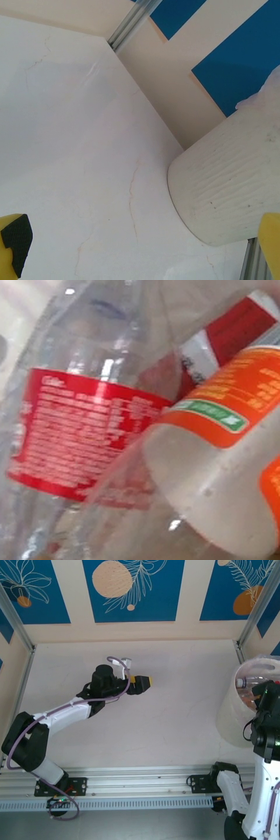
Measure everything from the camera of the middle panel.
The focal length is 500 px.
Length of the straight line joining pixel [207, 296] and the red label near [87, 407]? Use a full sentence.
A string stretched from pixel [207, 296] to the red label near [87, 407] would measure 10.1 centimetres.

What depth would a depth sensor at the camera report for the red label near [87, 407]? Use a full sentence.
In camera coordinates, the red label near [87, 407] has a depth of 18.3 centimetres.

the depth at pixel [110, 471]? Use a full sentence.
The estimated depth of pixel [110, 471] from the camera is 17.4 centimetres.

From this vantage point, how far off is pixel [266, 350]? Use a full sentence.
Pixel [266, 350] sits 17.2 centimetres from the camera.

